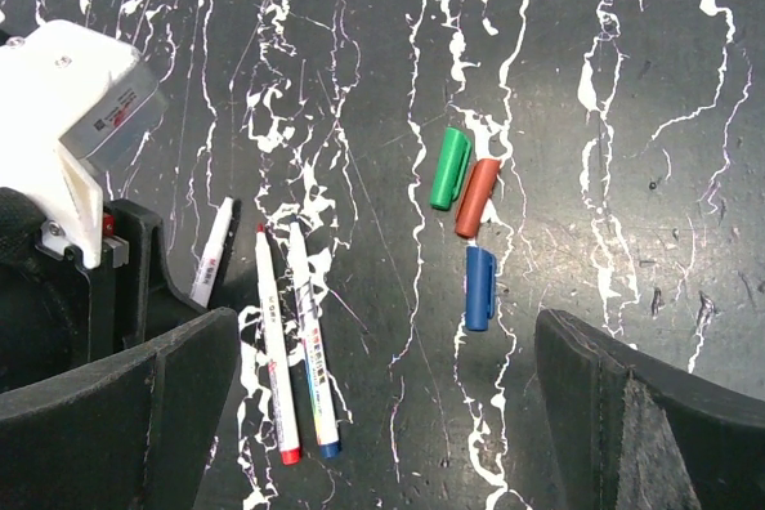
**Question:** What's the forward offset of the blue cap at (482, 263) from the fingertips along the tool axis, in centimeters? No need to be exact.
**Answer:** 8

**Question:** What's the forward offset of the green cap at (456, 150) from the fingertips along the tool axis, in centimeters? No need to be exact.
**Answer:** 13

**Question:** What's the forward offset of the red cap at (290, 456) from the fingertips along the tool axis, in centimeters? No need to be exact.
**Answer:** 1

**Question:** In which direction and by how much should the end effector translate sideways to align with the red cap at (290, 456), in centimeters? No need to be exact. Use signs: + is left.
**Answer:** +6

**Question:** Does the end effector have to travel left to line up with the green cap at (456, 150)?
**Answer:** No

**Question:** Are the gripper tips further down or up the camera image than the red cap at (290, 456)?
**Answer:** Up

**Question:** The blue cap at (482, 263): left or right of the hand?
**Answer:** right

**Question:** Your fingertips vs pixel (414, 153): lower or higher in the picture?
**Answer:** Lower

